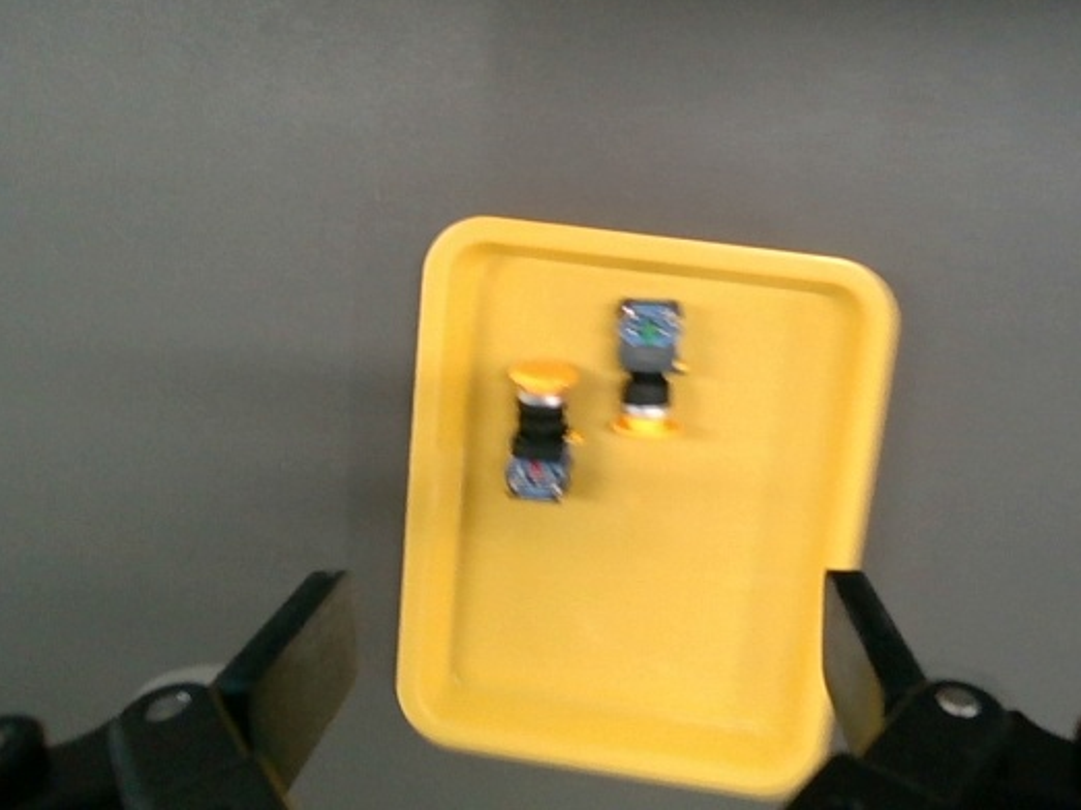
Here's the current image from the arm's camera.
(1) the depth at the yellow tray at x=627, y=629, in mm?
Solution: about 513 mm
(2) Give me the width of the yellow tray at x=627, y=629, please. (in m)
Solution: about 0.271 m
